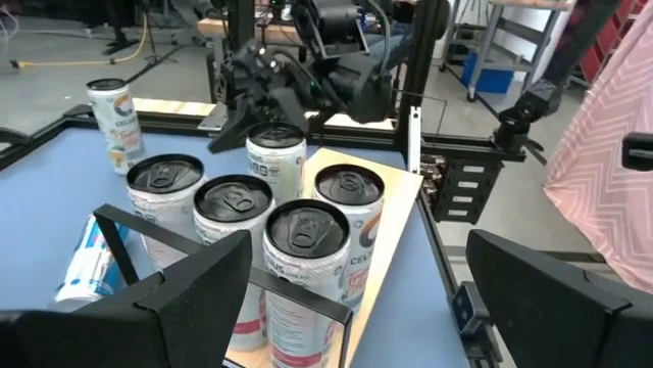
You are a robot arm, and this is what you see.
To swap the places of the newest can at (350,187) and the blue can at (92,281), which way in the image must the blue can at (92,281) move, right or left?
Right

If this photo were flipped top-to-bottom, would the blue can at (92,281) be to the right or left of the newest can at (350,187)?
Left

